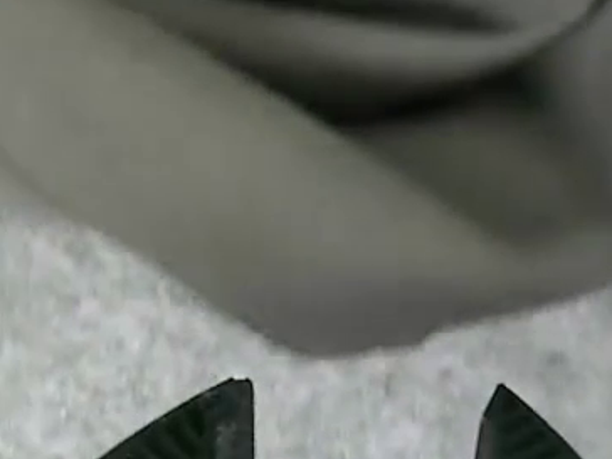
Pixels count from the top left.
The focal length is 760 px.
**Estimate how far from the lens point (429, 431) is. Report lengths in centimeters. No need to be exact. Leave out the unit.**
17

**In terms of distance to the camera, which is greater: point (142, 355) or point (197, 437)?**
point (142, 355)

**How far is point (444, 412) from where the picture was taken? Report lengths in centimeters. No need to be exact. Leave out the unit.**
17

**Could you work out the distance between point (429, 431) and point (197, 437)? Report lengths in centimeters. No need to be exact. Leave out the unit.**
8

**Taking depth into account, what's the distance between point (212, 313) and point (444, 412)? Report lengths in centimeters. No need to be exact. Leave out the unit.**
6

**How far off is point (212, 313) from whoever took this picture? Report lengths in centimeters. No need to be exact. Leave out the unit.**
16

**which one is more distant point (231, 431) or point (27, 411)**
point (27, 411)

